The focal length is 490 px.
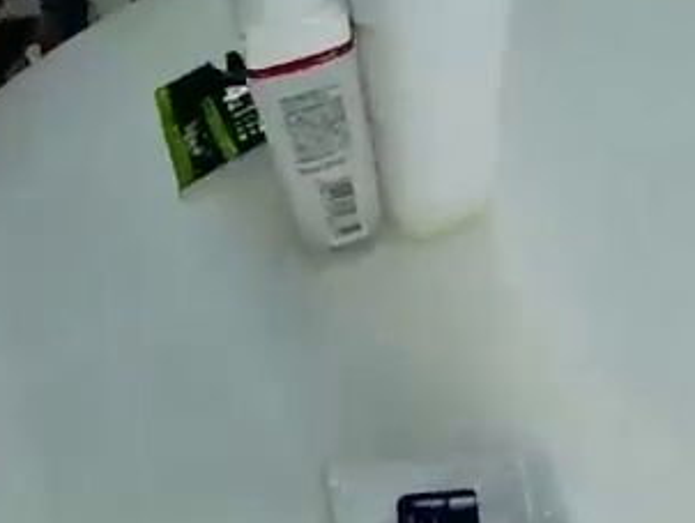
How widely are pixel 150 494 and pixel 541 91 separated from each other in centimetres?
25.4

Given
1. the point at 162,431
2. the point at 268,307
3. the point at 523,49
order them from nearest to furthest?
the point at 162,431 → the point at 268,307 → the point at 523,49

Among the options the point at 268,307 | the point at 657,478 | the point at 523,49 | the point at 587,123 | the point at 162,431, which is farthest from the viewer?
the point at 523,49

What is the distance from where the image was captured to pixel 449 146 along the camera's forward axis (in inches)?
5.53

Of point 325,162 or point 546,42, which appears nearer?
point 325,162

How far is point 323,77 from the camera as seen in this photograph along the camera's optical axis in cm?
11.7

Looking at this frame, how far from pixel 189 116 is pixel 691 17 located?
14.89 inches

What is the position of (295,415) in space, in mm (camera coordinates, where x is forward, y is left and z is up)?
(152, 18, -49)

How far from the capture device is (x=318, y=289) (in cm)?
17.8

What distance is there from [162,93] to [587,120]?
24.9cm

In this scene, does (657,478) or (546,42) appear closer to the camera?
(657,478)

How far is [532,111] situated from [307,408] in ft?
0.573

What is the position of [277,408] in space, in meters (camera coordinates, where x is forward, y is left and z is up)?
(0.155, 0.024, -0.047)

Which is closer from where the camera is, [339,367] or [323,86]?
[323,86]

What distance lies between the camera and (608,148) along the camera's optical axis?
0.201m

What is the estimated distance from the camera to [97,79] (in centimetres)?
33.3

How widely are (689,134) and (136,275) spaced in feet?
0.904

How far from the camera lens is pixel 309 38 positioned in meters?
0.109

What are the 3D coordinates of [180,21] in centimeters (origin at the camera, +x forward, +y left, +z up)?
(36.2, 14.9, 20.3)

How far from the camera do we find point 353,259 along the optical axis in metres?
0.181

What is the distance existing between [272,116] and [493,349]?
10.0 cm

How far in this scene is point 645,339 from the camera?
144mm

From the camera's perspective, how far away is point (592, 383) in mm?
140
